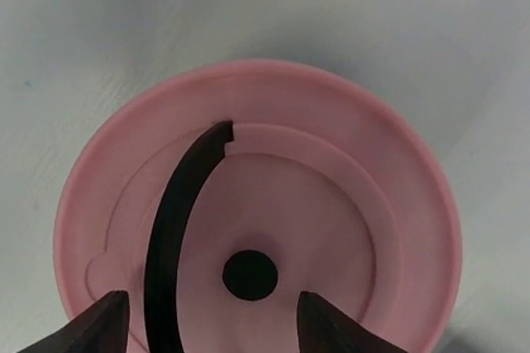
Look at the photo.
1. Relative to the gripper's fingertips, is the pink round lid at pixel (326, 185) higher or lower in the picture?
Higher.
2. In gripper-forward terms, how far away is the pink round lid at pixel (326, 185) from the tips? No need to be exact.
Roughly 2 cm.
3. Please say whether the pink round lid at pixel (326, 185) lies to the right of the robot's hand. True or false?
True.
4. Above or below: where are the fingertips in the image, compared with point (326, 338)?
Above.
